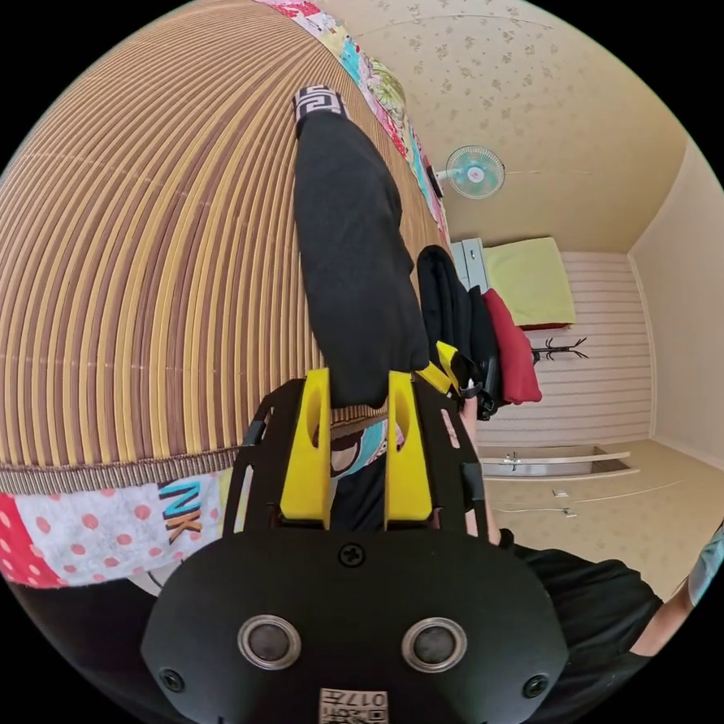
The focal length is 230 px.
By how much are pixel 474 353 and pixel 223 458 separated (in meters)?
0.718

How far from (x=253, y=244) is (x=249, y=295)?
4.3 cm

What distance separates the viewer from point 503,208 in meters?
1.800

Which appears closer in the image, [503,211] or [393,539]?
[393,539]

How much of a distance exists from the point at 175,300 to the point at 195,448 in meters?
0.084

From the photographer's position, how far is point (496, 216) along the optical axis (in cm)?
194.0

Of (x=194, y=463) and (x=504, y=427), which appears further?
(x=504, y=427)

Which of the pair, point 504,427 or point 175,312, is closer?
point 175,312

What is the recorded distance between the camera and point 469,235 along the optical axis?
233.5cm

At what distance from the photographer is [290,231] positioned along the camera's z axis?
187mm

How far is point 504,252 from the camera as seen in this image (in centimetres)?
231.8

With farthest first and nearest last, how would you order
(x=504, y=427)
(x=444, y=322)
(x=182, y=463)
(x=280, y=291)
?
(x=504, y=427) → (x=444, y=322) → (x=280, y=291) → (x=182, y=463)

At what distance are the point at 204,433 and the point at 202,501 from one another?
0.152 ft

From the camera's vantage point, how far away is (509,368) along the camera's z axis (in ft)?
2.257

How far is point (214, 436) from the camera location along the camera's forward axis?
0.115 metres

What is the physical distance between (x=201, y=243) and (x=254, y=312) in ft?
0.199

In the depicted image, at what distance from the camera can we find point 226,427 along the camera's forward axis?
0.403ft

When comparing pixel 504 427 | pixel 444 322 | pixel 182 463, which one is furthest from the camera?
pixel 504 427

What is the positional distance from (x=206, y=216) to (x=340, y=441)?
0.230 meters

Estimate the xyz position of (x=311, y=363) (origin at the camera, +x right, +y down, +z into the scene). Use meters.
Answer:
(-0.044, 0.001, 0.199)

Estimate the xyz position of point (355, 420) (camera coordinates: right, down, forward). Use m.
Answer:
(-0.008, 0.067, 0.257)

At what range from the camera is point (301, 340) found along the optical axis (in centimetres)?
19.3

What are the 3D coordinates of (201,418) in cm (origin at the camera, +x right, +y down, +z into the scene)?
(-9.2, 3.0, 11.0)
